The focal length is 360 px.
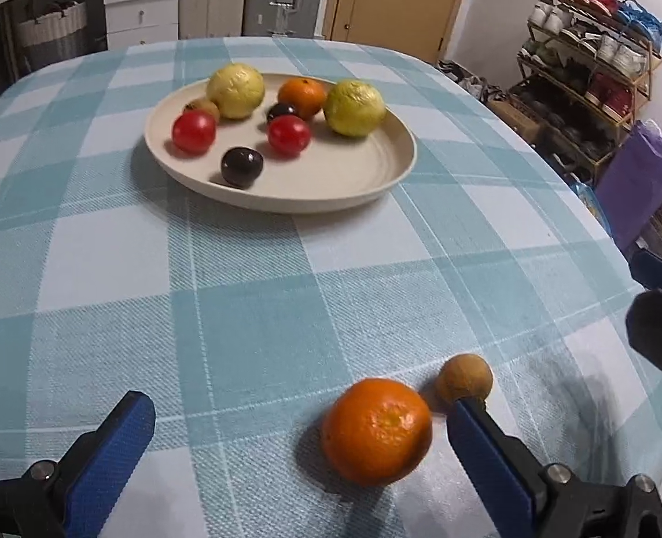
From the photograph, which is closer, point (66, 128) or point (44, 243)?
point (44, 243)

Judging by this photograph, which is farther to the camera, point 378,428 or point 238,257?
point 238,257

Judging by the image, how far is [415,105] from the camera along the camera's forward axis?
16.96 inches

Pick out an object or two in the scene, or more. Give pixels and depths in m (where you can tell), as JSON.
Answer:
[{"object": "orange tangerine", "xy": [376, 431], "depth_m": 0.124}, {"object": "small brown fruit", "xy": [464, 377], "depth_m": 0.159}, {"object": "cream plate", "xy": [356, 185]}, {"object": "shoe rack", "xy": [593, 69]}]

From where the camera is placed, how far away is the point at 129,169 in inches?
9.58

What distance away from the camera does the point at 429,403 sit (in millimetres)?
172

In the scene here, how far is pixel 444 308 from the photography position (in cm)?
21.6

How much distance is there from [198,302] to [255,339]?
0.125 ft

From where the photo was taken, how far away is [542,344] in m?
0.216

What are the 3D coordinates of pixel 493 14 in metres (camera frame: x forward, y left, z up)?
(1.925, -1.241, 1.884)

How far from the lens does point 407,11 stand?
2.125 m

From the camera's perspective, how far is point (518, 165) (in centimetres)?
39.1

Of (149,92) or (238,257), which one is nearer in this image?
(238,257)

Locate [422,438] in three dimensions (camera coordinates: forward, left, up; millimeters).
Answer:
(127, -38, -66)

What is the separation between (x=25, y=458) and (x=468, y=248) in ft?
1.024

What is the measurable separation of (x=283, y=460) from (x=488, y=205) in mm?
277

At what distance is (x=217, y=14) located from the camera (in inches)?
54.78

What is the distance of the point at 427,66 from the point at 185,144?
0.564 metres
